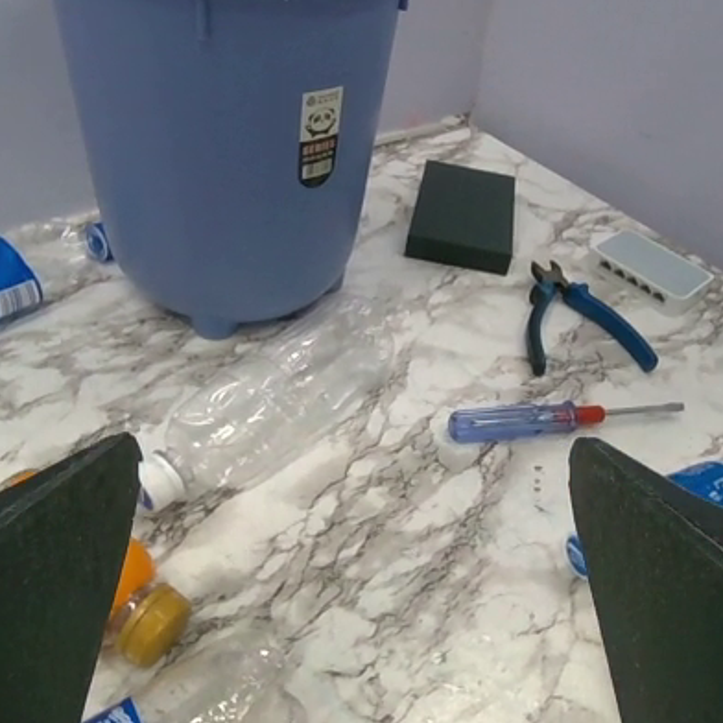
To place the blue bin at <225, 35> at the screwdriver at <524, 419>, the robot would have to move it horizontally to the right in the image.
The bottle at <283, 395> is, relative to the gripper in this image, on the left.
The answer for where the blue bin at <225, 35> is vertically in the image relative to the bottle at <283, 395> is up.
